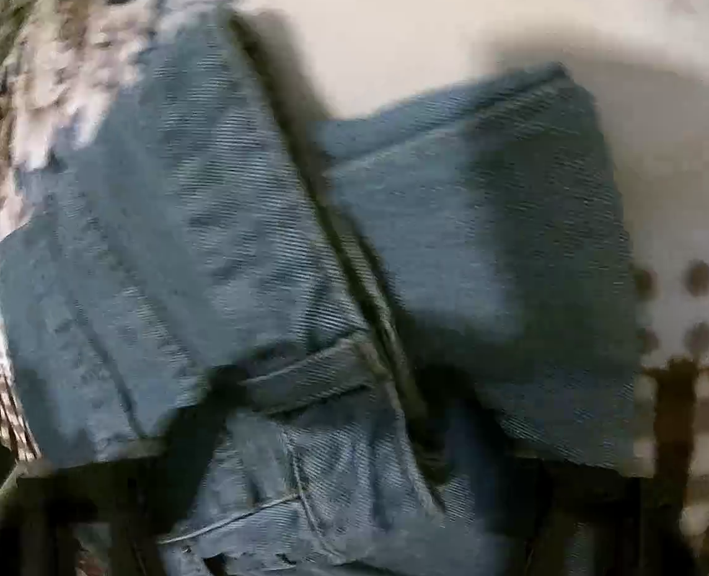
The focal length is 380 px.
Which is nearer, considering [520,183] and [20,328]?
[520,183]

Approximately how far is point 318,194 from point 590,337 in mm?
86

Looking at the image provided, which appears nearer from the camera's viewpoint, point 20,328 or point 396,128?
point 396,128

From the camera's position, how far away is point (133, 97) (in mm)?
118

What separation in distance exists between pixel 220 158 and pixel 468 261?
0.08 metres

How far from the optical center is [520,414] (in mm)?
96

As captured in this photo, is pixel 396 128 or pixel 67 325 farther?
pixel 67 325

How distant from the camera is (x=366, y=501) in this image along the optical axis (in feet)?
0.32

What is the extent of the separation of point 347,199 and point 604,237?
0.233 ft

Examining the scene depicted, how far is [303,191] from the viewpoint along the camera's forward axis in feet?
0.34

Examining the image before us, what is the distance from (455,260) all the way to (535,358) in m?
0.04

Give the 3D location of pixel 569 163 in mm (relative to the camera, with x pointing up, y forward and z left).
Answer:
(31, 84, -56)

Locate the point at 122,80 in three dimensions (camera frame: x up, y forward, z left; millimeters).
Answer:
(101, 141, 112)

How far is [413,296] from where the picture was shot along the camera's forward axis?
104 mm

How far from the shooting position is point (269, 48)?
0.11 metres

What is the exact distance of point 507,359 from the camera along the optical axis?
0.10 m

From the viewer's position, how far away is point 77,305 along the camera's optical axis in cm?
15.8
